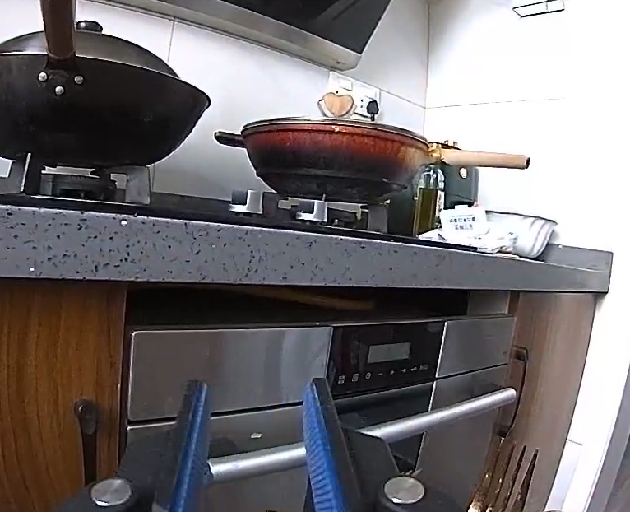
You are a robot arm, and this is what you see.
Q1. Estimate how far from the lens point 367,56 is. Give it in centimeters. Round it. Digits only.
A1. 126

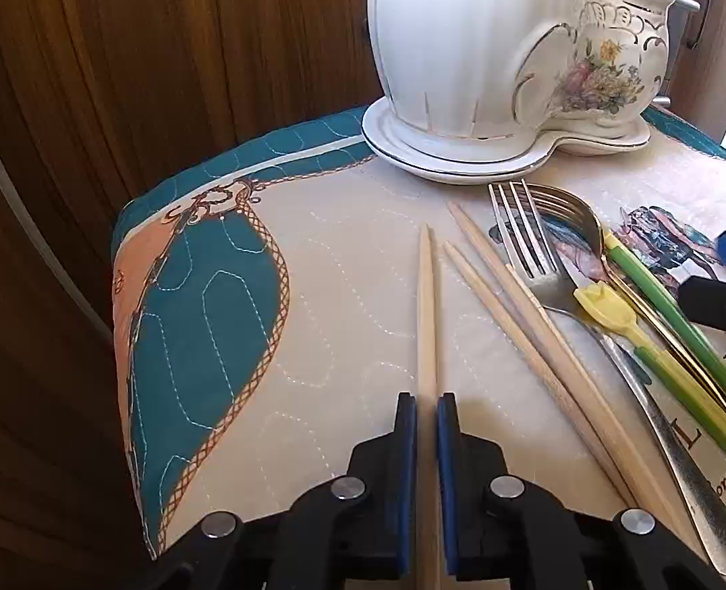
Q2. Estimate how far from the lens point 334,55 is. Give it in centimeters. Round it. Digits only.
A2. 40

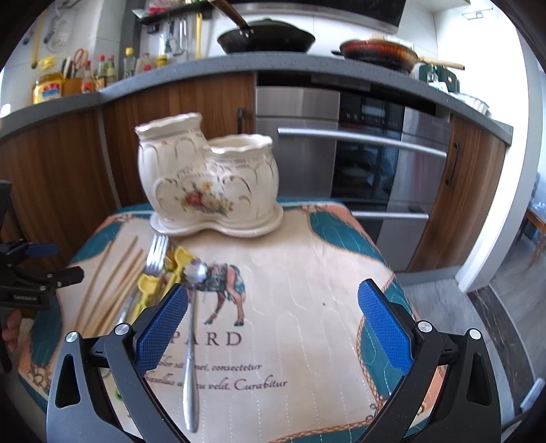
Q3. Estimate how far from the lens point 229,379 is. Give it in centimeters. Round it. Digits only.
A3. 12

